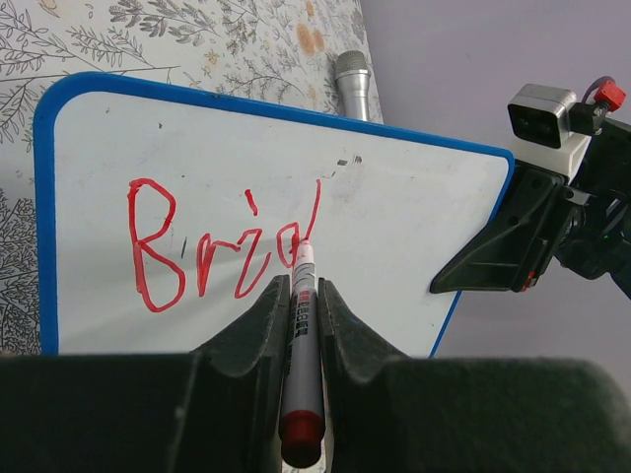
Looking at this photo, what's the depth of pixel (503, 346)? Round it. About 77 centimetres
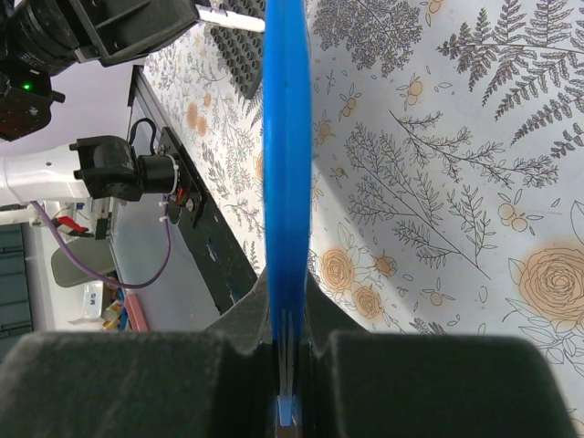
Looking at this photo, what's the depth of pixel (203, 189)? Round it. About 53 centimetres
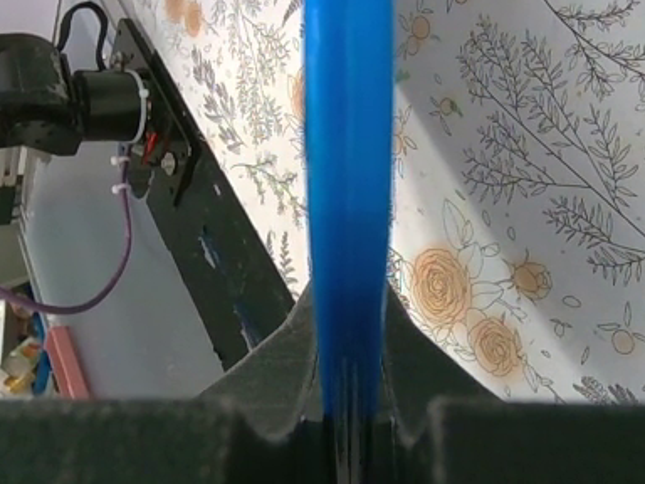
Looking at this photo, what's the depth of pixel (247, 224)? Round it. About 48 centimetres
